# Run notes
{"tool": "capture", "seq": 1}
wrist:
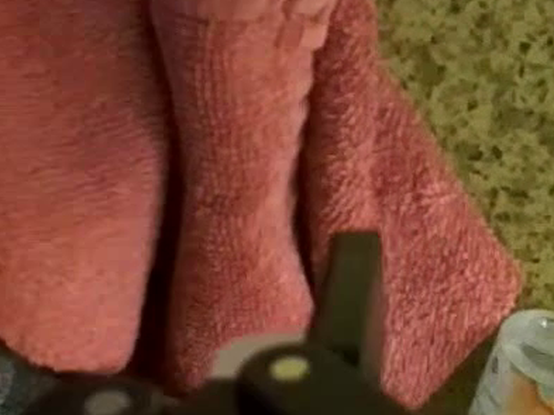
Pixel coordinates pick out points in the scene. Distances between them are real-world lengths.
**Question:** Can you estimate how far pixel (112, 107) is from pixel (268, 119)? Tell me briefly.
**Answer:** Straight line: 3.2 cm.

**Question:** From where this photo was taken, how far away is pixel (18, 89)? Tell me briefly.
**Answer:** About 21.3 cm from the camera.

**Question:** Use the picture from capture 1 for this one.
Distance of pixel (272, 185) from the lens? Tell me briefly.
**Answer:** I'd estimate 23.4 cm.

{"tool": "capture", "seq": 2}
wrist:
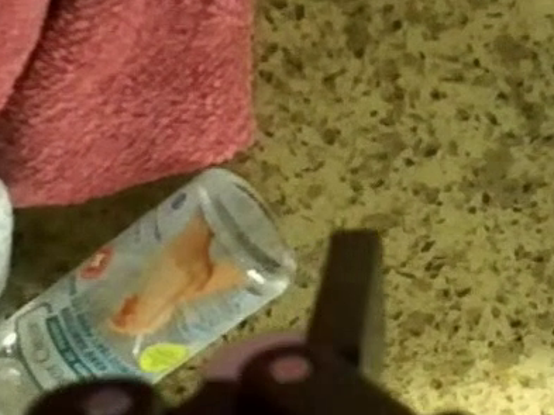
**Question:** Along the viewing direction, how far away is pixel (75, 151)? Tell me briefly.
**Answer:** Pixel (75, 151) sits about 24.9 cm away.

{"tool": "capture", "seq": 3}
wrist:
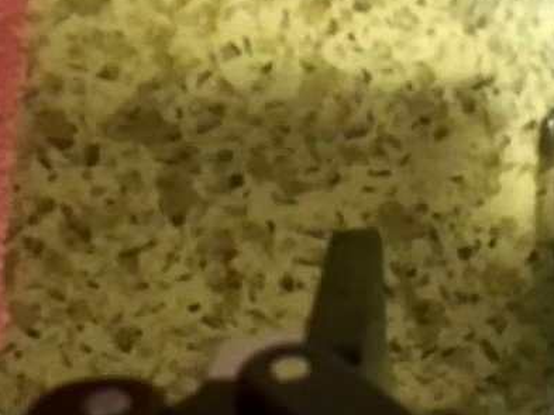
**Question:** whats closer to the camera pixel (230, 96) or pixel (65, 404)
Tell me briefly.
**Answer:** Pixel (65, 404), I think.

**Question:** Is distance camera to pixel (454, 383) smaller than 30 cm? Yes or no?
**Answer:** Yes

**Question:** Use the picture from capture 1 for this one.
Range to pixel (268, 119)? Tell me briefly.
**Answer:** Close to 22.6 cm.

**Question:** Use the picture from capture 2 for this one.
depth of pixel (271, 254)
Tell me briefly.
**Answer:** Its depth is about 25.8 cm.

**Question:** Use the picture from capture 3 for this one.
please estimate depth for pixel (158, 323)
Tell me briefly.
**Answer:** Estimated at 18.6 cm.

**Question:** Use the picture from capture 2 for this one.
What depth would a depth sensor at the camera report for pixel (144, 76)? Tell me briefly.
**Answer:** It's 24.5 cm away.

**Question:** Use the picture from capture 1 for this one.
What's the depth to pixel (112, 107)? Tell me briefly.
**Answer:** I'd say 22.7 cm.

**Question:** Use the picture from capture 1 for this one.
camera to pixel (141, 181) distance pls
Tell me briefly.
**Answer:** I'd say 23.1 cm.

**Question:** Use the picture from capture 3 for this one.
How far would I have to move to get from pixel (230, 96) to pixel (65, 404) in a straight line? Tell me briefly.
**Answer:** Around 7.8 cm.

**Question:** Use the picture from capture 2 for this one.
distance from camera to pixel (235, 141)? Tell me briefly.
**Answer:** 25.3 cm, roughly.

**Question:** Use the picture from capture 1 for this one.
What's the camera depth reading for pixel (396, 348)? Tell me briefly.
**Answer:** I'd estimate 26.3 cm.

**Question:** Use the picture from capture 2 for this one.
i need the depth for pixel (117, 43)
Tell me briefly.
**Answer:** 23.8 cm, roughly.

